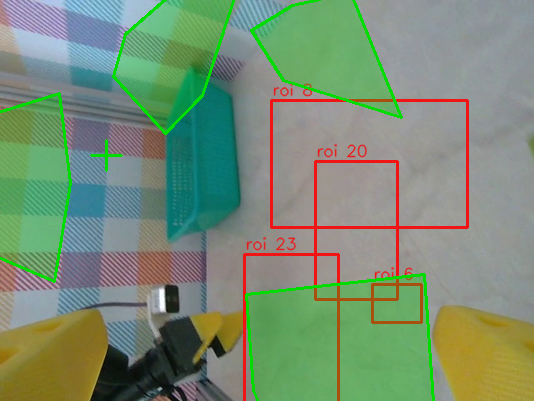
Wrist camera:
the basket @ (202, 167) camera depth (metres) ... 0.629
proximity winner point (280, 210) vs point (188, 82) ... point (280, 210)
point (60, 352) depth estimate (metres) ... 0.075
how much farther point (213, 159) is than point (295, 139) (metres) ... 0.145
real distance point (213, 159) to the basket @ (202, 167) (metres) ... 0.039
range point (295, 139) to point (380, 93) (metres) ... 0.170
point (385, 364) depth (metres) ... 0.335
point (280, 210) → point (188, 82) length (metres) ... 0.403
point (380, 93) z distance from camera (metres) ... 0.364
